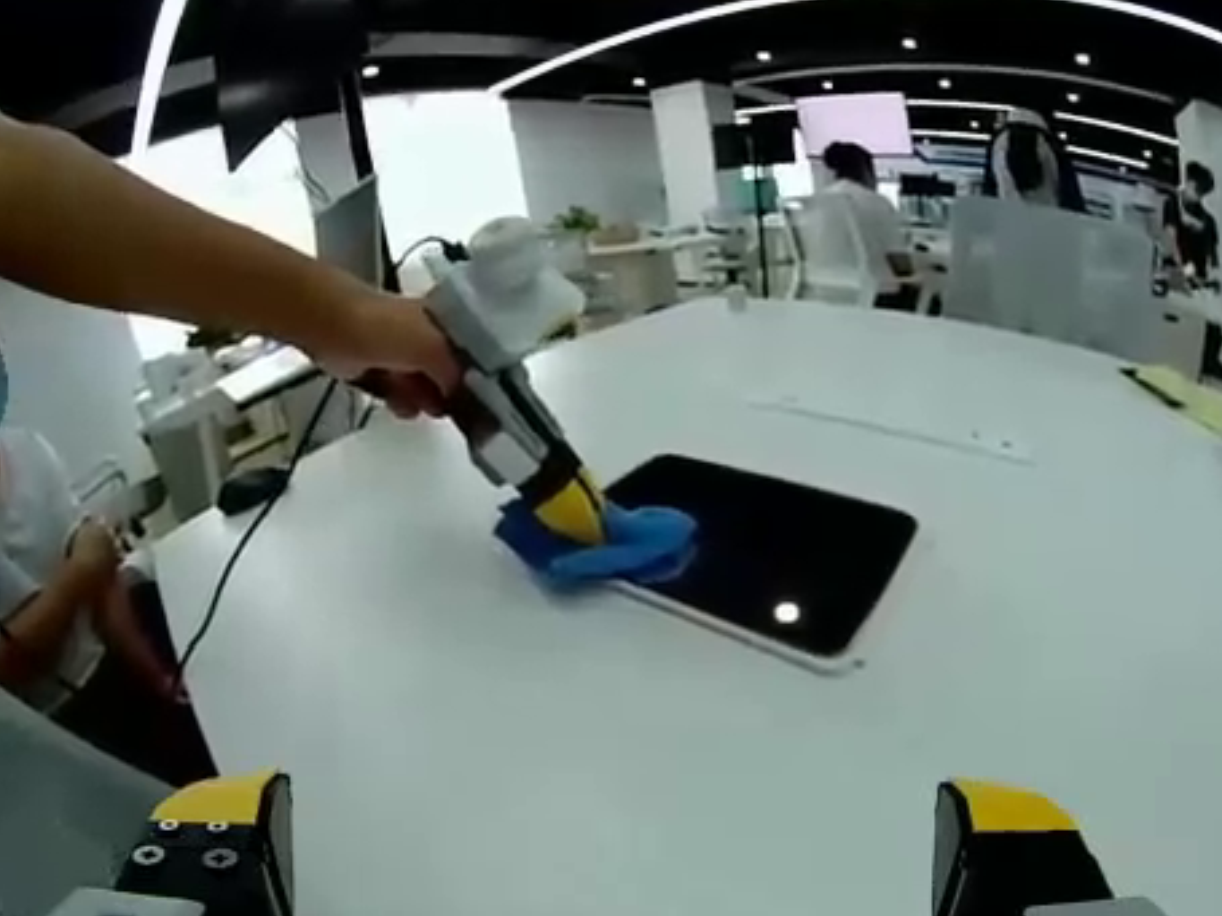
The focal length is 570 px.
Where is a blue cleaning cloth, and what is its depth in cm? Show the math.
Pixel: (651, 543)
Opposite edges: (505, 543), (693, 548)
Size in pixels = √((693 - 505)² + (548 - 543)²) = 188 px
Actual size ≈ 11.8 cm
Distance = focal length · actual size / size in pixels = 570 · 11.8 / 188 = 35.8 cm
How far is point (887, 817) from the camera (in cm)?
17.7
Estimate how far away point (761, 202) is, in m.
3.341
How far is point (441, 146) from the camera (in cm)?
405.4
